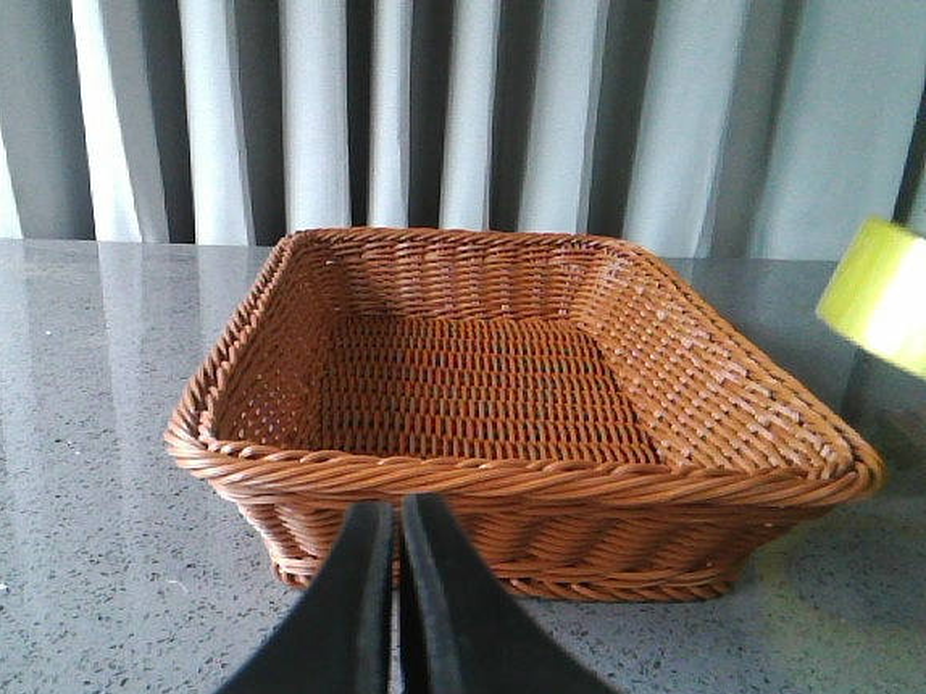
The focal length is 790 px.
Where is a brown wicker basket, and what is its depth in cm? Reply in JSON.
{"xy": [523, 370], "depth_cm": 47.1}
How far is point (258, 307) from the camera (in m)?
0.399
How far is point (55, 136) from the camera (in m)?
0.739
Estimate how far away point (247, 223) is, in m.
0.749
